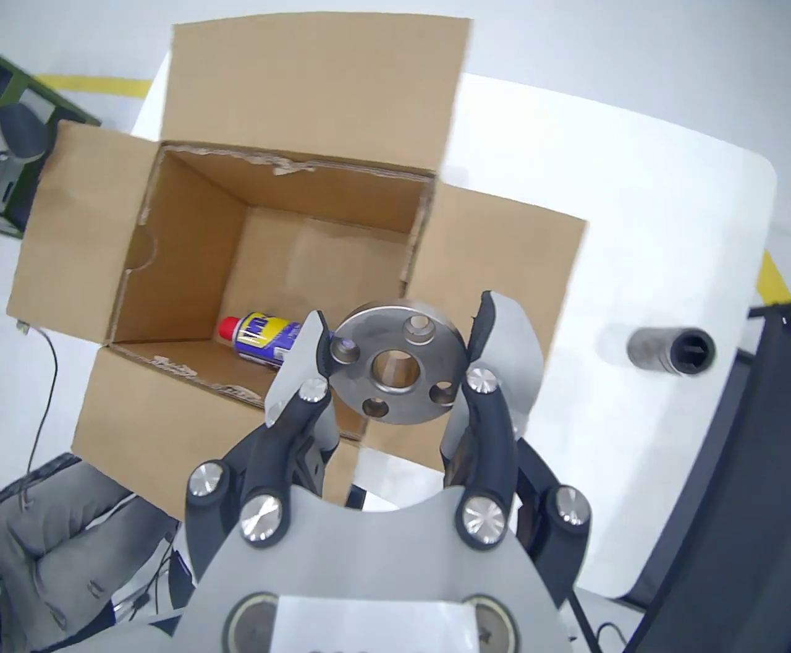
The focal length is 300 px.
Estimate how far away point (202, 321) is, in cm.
42.2
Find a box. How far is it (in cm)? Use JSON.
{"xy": [309, 80], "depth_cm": 25.1}
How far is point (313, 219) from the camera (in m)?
0.43
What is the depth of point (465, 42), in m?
0.22
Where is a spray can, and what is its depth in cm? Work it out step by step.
Pixel: (266, 337)
Edge pixels: (248, 360), (263, 314)
Size in the image = √((263 − 248)² + (360 − 314)²) = 48 px
Actual size ≈ 6.2 cm
Distance from the camera = focal length × actual size / size in the image = 300 × 6.2 / 48 = 38.8 cm
